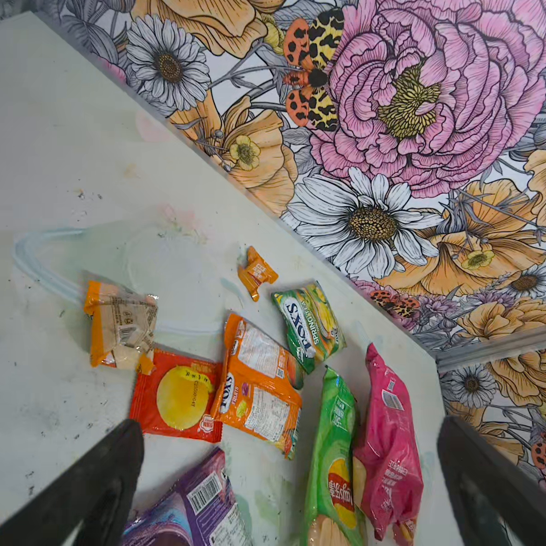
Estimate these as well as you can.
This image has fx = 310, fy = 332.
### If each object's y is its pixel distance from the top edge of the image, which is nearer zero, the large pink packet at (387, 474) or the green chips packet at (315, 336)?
the green chips packet

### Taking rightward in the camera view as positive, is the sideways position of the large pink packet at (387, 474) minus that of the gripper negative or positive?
positive

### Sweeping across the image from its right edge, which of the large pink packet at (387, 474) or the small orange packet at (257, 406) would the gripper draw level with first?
the large pink packet

